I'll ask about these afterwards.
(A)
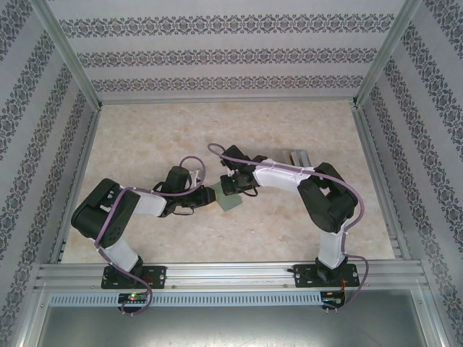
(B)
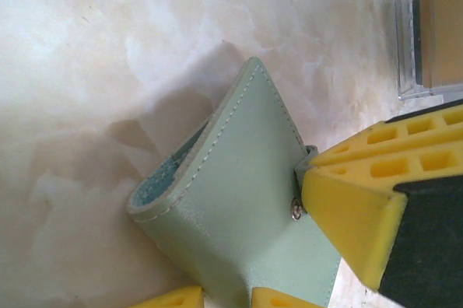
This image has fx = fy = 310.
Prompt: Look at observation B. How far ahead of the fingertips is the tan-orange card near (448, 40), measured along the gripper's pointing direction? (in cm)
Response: 22.2

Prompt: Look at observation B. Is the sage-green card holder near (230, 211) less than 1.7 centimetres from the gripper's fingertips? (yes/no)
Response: No

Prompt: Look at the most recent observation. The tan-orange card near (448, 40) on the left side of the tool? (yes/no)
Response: No

